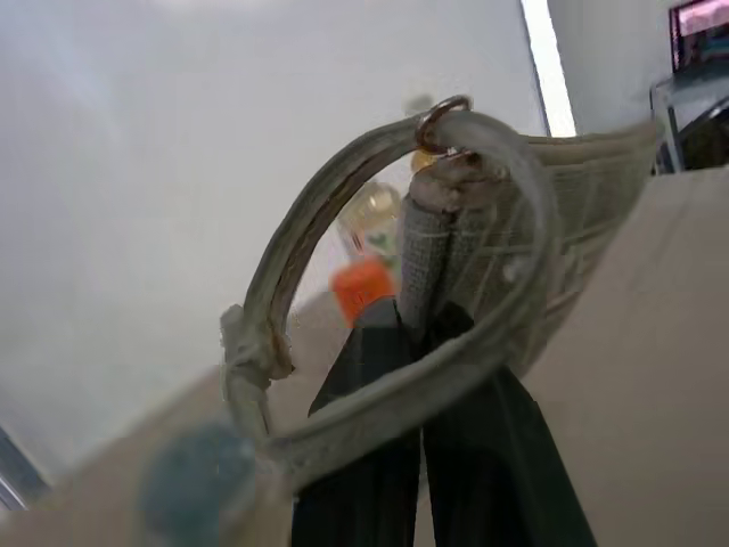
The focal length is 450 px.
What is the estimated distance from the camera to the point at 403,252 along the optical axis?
0.251 feet

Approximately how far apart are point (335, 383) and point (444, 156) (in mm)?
40

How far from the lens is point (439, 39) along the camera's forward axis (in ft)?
2.81

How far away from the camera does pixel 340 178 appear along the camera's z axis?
7.5 cm

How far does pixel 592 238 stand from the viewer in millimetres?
102

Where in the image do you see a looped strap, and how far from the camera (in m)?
[296, 252], 0.077 m

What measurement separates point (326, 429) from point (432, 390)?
1.7cm

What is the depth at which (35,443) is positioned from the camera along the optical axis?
0.56m

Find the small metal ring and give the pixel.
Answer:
(435,115)

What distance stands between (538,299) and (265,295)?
0.165 ft

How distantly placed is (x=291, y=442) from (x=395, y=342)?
23 millimetres

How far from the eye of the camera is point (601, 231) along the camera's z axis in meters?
0.10

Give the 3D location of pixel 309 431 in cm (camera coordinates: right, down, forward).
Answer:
(-0.9, 2.4, 6.8)

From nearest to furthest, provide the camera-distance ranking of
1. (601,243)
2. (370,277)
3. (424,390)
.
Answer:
(424,390), (601,243), (370,277)

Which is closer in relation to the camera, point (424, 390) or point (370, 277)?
point (424, 390)

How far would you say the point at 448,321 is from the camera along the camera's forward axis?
0.08 m

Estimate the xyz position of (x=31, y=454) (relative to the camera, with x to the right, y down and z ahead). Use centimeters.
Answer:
(-42.1, 22.6, 55.7)

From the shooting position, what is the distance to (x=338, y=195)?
76mm

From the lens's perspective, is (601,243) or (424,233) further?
(601,243)
